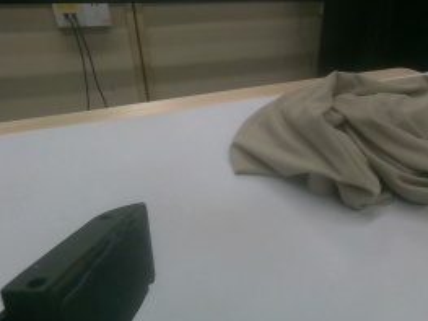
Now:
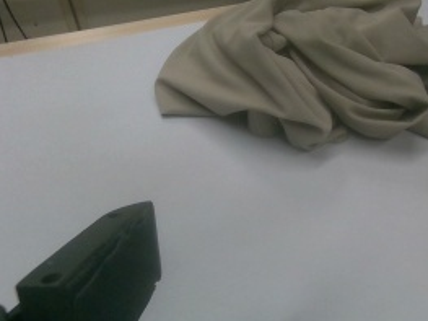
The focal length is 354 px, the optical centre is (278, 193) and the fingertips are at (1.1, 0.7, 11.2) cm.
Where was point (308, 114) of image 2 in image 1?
[361, 179]
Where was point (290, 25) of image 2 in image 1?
[346, 106]
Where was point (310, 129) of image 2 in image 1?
[361, 191]
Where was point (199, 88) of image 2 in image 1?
[268, 153]
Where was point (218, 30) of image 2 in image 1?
[286, 106]
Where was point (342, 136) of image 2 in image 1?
[388, 199]
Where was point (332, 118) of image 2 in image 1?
[380, 183]
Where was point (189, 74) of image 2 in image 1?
[259, 140]
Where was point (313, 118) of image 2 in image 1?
[365, 182]
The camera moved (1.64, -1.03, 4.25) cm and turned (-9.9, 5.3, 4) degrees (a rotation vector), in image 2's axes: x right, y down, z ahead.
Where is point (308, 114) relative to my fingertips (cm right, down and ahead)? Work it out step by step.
In image 1: (361, 179)
Lens distortion: small
Corrected for the turn = (361, 179) rotated by (9.9, -5.3, -4) degrees = (325, 113)
Parallax in x = 325 − 308 = 17 px
Pixels from centre = 325 − 278 = 47 px
Depth = (focal length × move right − pixels from centre × move ahead) ÷ parallax = (354 × 1.64 − 47 × 4.25) ÷ 17 = (580.56 − 199.75) ÷ 17 = 380.81 ÷ 17 = 22.4 cm
Right of the camera = (x − centre x) × depth ÷ focal length = (308 − 278) × 22.4 ÷ 354 = 1.9 cm
Down from the camera = (y − centre y) × depth ÷ focal length = (114 − 193) × 22.4 ÷ 354 = -5.0 cm
From the fingertips = (right, down, depth) − fingertips = (1.9, -5.0, 22.4) − (1.1, 0.7, 11.2) = (0.8, -5.7, 11.2) cm
Between the fingers? no
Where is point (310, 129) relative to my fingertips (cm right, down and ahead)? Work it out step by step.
In image 1: (361, 191)
Lens distortion: small
Corrected for the turn = (361, 191) rotated by (9.9, -5.3, -4) degrees = (326, 125)
Parallax in x = 326 − 310 = 16 px
Pixels from centre = 326 − 278 = 48 px
Depth = (focal length × move right − pixels from centre × move ahead) ÷ parallax = (354 × 1.64 − 48 × 4.25) ÷ 16 = (580.56 − 204) ÷ 16 = 376.56 ÷ 16 = 23.5 cm
Right of the camera = (x − centre x) × depth ÷ focal length = (310 − 278) × 23.5 ÷ 354 = 2.1 cm
Down from the camera = (y − centre y) × depth ÷ focal length = (129 − 193) × 23.5 ÷ 354 = -4.2 cm
From the fingertips = (right, down, depth) − fingertips = (2.1, -4.2, 23.5) − (1.1, 0.7, 11.2) = (1.0, -4.9, 12.3) cm
Between the fingers? no
